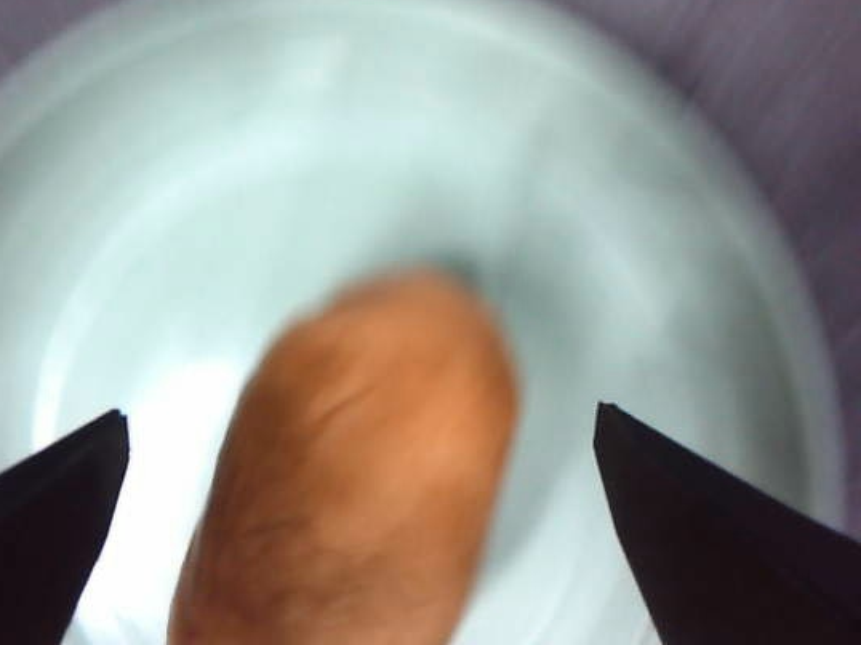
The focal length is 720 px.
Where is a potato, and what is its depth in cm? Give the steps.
Pixel: (354, 477)
Edge pixels: (228, 432), (492, 518)
Apparent size = sqrt((492 - 228)^2 + (518 - 432)^2) = 278 px
Physical size: about 4.3 cm
Distance from the camera = focal length * physical size / apparent size = 720 * 4.3 / 278 = 11.1 cm
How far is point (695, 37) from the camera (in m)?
0.161
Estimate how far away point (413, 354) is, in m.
0.104
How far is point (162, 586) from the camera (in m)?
0.164
